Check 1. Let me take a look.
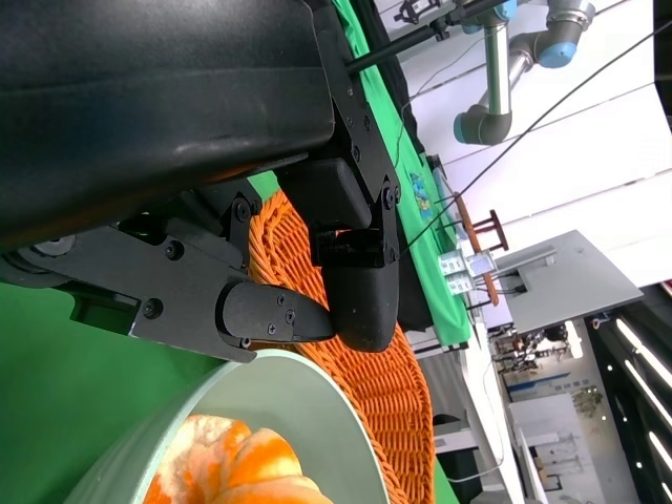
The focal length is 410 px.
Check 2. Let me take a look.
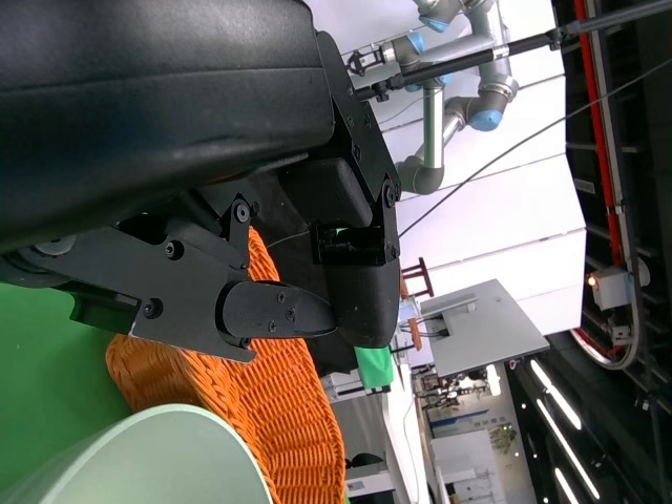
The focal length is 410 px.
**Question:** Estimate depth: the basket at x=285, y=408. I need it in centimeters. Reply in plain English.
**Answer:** Depth: 44.4 cm.

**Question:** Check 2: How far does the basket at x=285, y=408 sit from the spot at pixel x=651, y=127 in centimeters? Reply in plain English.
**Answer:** About 385.1 cm, straight-line.

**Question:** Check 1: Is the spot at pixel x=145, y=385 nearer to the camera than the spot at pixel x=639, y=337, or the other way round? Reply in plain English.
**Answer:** The spot at pixel x=145, y=385 is in front.

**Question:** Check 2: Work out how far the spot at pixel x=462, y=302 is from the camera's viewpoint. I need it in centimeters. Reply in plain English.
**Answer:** The depth is 156.4 cm.

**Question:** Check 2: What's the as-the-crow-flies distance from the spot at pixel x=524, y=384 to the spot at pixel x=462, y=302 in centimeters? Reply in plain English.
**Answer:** I'd say 430.0 cm.

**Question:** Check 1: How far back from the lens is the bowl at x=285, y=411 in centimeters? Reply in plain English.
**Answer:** Roughly 23.6 cm.

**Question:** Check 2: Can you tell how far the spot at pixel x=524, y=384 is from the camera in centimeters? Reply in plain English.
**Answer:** It's 515.8 cm away.

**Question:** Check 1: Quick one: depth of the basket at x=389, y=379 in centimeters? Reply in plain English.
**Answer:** Roughly 44.9 cm.

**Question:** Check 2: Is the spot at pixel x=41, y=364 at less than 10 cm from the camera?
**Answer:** no

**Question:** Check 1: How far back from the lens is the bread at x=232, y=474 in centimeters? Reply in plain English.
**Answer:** I'd estimate 17.1 cm.

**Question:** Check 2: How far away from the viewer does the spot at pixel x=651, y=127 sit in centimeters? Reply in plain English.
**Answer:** It's 316.4 cm away.

